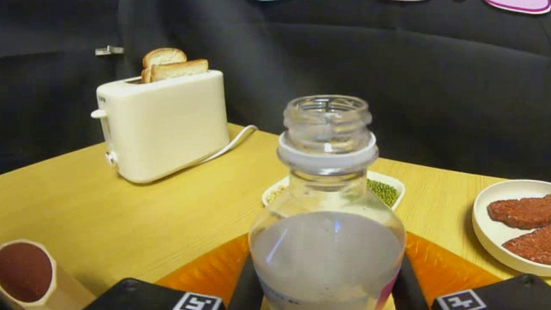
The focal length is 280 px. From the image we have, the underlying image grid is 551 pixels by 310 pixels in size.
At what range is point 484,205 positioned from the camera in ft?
0.875

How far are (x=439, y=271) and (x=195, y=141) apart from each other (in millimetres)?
416

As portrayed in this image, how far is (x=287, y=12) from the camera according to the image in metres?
0.540

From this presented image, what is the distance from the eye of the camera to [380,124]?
527 millimetres

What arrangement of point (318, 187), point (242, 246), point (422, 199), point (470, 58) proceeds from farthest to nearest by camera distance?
point (470, 58), point (422, 199), point (242, 246), point (318, 187)

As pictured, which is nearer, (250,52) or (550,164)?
(550,164)

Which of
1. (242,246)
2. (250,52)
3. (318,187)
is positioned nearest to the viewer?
(318,187)

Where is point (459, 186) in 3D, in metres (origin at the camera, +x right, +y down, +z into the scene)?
(0.253, 0.060, 0.332)

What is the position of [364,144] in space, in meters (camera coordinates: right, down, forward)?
(0.029, -0.004, 0.090)

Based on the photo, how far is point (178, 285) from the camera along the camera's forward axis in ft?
0.316

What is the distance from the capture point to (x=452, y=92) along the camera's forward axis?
42.5 cm

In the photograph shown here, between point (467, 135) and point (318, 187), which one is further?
point (467, 135)

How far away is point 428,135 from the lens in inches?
18.95

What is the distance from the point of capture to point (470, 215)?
0.271 meters

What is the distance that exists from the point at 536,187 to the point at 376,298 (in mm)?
345

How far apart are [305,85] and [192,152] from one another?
29.5 centimetres

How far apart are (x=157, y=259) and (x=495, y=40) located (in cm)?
61.9

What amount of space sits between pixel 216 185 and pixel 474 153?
467 millimetres

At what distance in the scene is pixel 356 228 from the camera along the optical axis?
0.096 m

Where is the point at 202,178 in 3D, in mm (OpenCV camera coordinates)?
(-114, 44, 430)

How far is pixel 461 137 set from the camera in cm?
44.6

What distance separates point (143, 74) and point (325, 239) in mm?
434

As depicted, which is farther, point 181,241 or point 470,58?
point 470,58
